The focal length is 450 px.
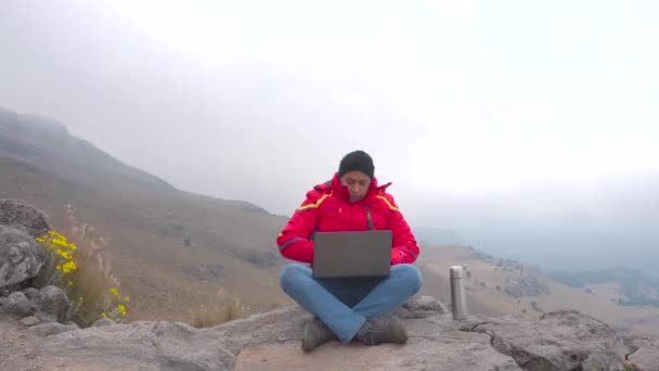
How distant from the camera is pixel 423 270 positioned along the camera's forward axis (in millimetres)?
49594

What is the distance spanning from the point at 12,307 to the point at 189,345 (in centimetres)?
177

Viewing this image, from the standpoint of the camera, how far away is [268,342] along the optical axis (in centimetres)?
472

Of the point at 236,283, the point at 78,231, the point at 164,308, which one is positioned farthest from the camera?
the point at 236,283

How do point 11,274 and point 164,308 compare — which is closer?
point 11,274

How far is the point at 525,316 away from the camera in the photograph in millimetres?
5664

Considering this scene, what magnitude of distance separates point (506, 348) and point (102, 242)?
6.20 m

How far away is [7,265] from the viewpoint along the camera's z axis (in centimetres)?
448

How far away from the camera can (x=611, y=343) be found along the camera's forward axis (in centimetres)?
467

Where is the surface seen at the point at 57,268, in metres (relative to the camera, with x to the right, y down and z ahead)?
(-3.21, 0.98, 5.28)

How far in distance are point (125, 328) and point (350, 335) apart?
7.05 ft

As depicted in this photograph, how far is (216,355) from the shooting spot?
4.16 m

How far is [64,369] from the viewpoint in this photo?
332 centimetres

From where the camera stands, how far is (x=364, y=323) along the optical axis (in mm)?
4258

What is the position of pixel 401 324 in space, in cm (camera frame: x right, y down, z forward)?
(70, 135, 432)

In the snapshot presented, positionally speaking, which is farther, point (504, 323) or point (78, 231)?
point (78, 231)

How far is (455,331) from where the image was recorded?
4918mm

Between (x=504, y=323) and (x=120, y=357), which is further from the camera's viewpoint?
(x=504, y=323)

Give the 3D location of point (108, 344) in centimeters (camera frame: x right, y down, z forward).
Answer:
(-188, 135, 379)

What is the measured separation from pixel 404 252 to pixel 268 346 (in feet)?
5.63

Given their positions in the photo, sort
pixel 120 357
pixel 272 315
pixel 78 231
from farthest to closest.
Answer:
pixel 78 231, pixel 272 315, pixel 120 357

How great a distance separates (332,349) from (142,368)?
165 cm

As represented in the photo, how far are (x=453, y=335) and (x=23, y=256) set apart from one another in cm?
462
